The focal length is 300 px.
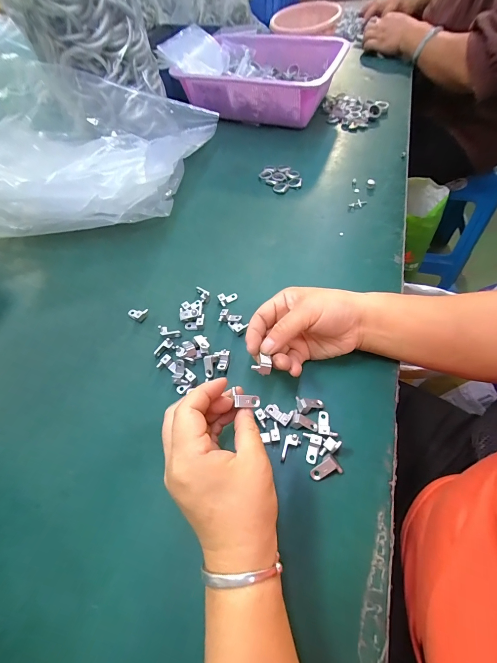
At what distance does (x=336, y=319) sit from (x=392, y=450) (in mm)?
125

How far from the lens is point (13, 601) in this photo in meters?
0.224

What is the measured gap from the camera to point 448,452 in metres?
0.340

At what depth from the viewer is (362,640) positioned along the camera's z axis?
20.0 centimetres

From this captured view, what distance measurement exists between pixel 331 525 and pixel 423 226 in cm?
55.5

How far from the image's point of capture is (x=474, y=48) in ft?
1.582

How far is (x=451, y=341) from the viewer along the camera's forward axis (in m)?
0.271

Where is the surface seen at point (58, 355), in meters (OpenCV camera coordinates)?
(-0.215, 0.027, 0.337)

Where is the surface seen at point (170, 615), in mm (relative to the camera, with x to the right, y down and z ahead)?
(-57, 208, 217)

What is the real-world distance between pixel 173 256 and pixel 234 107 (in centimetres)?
38.5

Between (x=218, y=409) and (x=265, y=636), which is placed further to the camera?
(x=218, y=409)

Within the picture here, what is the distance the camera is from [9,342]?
34.9cm

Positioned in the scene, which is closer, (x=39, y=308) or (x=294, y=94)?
(x=39, y=308)

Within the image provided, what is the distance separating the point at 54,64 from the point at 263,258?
1.421 feet

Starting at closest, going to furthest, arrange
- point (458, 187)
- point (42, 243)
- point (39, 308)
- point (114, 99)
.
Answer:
point (39, 308), point (42, 243), point (114, 99), point (458, 187)

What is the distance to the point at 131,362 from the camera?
1.083 feet

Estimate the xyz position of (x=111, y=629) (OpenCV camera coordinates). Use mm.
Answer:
(-98, 213, 213)

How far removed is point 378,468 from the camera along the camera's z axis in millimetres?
254

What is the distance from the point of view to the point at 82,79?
0.461m

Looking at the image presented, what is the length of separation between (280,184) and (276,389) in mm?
348

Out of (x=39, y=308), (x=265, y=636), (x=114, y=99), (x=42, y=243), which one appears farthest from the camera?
(x=114, y=99)

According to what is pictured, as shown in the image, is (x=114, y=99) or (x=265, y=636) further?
(x=114, y=99)

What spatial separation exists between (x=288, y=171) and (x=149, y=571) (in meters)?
0.542
